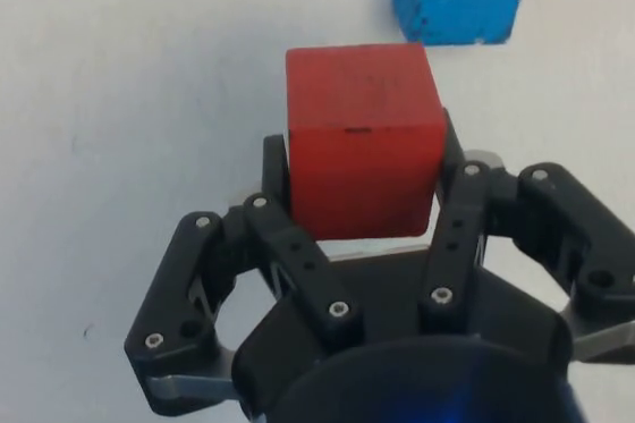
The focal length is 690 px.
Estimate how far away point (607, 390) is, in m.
0.62
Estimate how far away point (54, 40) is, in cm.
37.8
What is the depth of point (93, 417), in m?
0.61
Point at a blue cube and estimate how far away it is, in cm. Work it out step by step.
Position in the image: (458, 2)
Endpoints: (392, 6), (517, 6)
Size in the image = 517 - 392 = 125 px
True size ~ 6.4 cm
Distance from the camera = focal length * true size / size in the image = 690 * 6.4 / 125 = 35.3 cm
